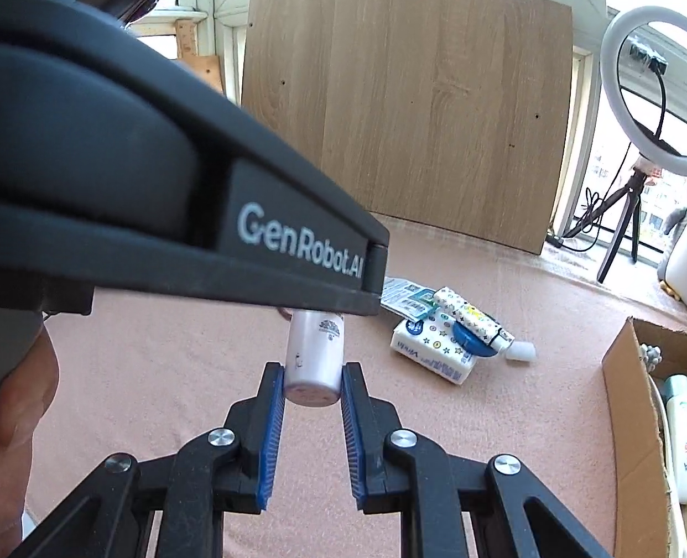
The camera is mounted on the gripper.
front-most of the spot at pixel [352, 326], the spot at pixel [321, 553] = the spot at pixel [321, 553]
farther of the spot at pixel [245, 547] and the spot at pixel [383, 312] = the spot at pixel [383, 312]
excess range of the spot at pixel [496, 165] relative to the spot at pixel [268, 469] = 37.9 cm
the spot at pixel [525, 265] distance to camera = 44.4 cm
